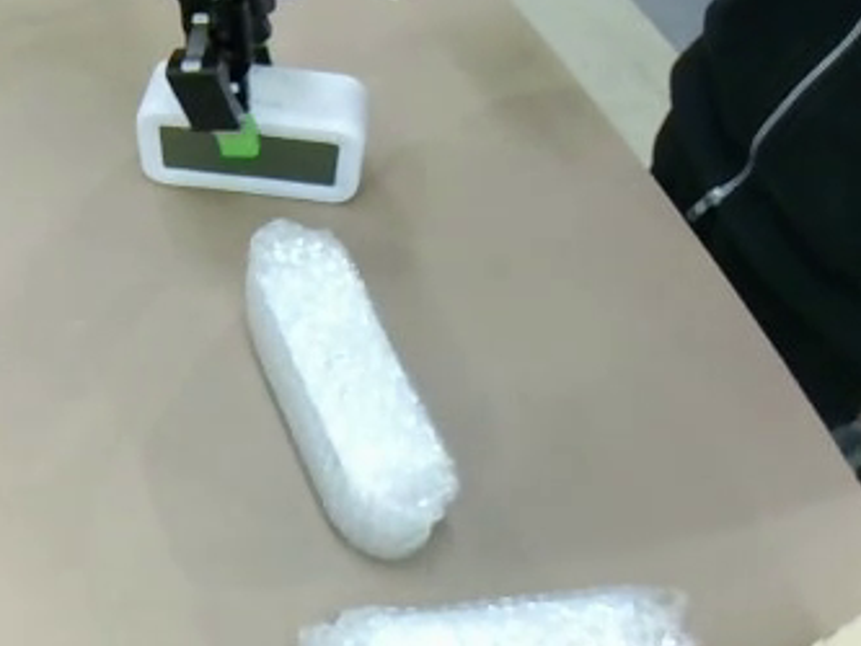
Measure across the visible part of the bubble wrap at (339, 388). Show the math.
Physical size ≈ 17.9 cm
Edge pixels: (261, 230), (418, 548)
Size in pixels = √((418 − 261)² + (548 − 230)²) = 355 px
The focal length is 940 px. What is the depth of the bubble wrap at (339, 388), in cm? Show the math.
Depth = focal length × physical size / size in pixels = 940 × 17.9 / 355 = 47.4 cm
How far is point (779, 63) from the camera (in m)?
0.556
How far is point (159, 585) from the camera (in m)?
0.470
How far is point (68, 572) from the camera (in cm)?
46.7
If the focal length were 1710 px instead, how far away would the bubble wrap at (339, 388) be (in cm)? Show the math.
Depth = focal length × physical size / size in pixels = 1710 × 17.9 / 355 = 86.2 cm
